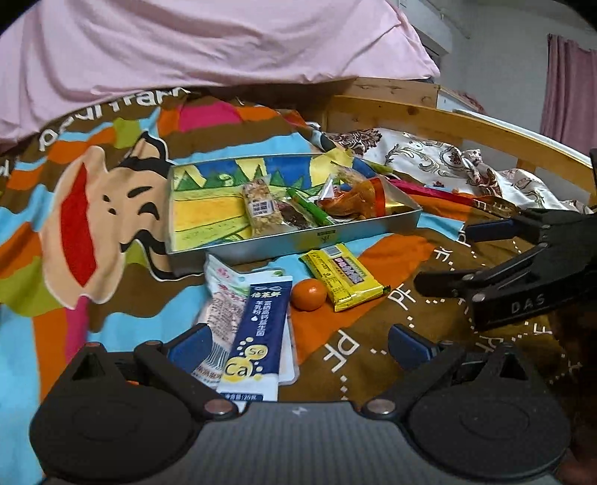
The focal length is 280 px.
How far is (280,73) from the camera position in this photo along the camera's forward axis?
623mm

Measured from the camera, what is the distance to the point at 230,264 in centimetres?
30.1

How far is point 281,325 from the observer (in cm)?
21.9

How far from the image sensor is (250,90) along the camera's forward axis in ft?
2.245

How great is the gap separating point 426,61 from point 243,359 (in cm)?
102.3

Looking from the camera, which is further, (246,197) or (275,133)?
(275,133)

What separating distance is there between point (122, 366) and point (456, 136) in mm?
681

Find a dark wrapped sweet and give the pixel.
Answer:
[295, 218]

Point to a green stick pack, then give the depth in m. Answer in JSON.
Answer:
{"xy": [310, 207], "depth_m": 0.388}

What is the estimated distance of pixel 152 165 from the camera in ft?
1.378

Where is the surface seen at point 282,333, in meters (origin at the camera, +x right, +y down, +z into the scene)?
(-0.014, 0.058, 0.211)

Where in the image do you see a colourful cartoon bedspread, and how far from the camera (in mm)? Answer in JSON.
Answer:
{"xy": [93, 209], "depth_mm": 292}

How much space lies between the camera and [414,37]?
27.11 inches

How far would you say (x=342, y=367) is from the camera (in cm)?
19.4

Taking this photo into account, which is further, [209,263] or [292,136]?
[292,136]

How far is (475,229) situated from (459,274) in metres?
0.105

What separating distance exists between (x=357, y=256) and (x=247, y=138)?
0.377m

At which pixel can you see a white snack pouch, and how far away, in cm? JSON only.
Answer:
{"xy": [220, 299], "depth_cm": 22.7}

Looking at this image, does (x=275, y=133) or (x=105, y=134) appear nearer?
(x=105, y=134)

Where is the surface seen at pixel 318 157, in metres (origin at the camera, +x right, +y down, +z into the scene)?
(0.035, -0.204, 0.530)

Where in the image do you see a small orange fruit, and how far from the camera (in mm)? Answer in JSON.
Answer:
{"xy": [309, 294], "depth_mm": 255}

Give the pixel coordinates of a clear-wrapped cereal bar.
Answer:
[261,209]

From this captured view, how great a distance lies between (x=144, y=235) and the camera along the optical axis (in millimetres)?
291
